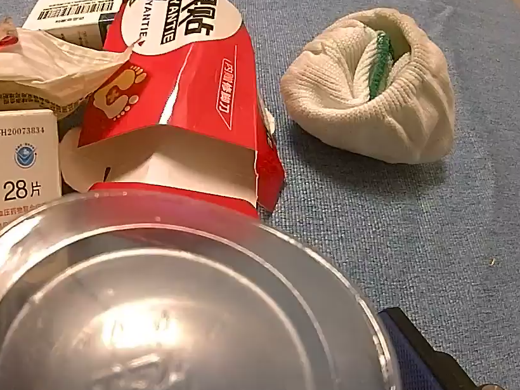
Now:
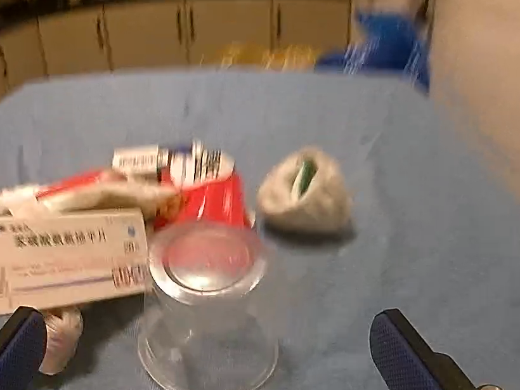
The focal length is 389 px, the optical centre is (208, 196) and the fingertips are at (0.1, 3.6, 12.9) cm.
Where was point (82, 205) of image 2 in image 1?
out of view
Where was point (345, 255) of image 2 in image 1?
[430, 211]
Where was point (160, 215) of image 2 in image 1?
[93, 113]
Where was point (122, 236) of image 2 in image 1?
[2, 167]
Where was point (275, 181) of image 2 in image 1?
[320, 58]
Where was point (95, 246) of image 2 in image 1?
out of view
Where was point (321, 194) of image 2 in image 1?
[417, 94]
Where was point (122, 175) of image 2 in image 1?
[14, 39]
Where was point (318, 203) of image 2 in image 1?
[410, 110]
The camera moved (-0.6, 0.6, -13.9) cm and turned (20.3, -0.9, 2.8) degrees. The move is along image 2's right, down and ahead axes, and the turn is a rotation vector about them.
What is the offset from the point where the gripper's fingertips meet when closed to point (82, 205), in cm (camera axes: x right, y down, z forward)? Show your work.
In image 1: out of view, so can't triangulate
Estimated depth ≈ 23.6 cm
Right of the camera ≈ -7.9 cm
Down from the camera ≈ 0.6 cm
From the fingertips = (right, down, depth) - fingertips = (-7.9, 0.6, 23.6) - (0.1, 3.6, 12.9) = (-8.0, -3.0, 10.7) cm
Would the fingertips close on that exact spot? no
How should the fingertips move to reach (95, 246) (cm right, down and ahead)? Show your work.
In image 1: out of view, so can't triangulate
Estimated depth ≈ 21.8 cm
Right of the camera ≈ -6.6 cm
Down from the camera ≈ 2.9 cm
From the fingertips = (right, down, depth) - fingertips = (-6.6, 2.9, 21.8) - (0.1, 3.6, 12.9) = (-6.7, -0.7, 8.9) cm
Would the fingertips close on that exact spot? no
